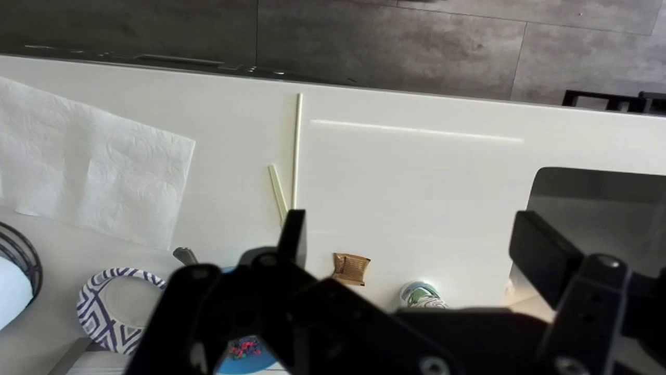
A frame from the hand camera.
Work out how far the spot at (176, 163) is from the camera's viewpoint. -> Depth: 53.4 cm.
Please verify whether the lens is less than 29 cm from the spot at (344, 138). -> no
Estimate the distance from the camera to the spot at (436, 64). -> About 134.3 cm.
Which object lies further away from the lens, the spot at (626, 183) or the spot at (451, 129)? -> The spot at (626, 183), by depth.
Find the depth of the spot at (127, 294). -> Approximately 59.2 cm.
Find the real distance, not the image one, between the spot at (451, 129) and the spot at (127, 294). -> About 54.7 cm, straight-line.
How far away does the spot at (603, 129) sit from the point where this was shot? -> About 55.2 cm.
